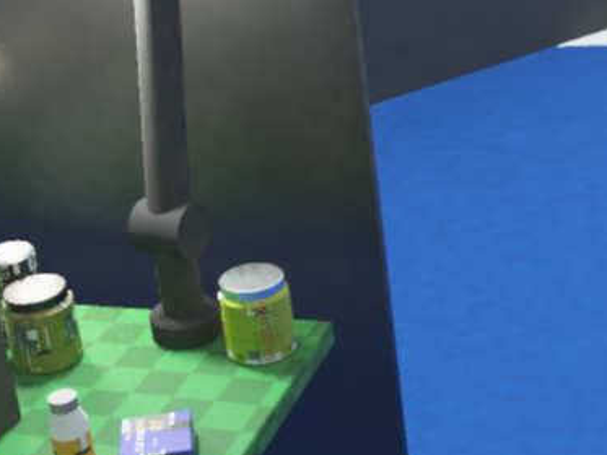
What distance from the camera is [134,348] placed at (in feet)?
5.243

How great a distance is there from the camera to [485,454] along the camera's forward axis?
2.903m

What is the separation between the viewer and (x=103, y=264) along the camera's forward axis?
1.925 m

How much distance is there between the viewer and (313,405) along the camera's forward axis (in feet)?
6.240

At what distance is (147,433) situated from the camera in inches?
53.57

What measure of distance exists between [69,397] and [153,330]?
0.296 m

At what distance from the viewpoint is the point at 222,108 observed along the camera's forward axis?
174.4 cm

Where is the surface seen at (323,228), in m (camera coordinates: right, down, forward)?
(0.026, 0.001, 1.771)

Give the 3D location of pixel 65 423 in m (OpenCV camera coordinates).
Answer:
(-0.242, 0.201, 1.297)

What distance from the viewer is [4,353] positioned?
4.681 ft

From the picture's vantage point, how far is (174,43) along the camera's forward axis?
4.869 feet

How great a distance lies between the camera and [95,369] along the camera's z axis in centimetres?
155.9

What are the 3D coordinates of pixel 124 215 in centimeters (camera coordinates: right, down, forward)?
(-26.4, -1.8, 187.4)
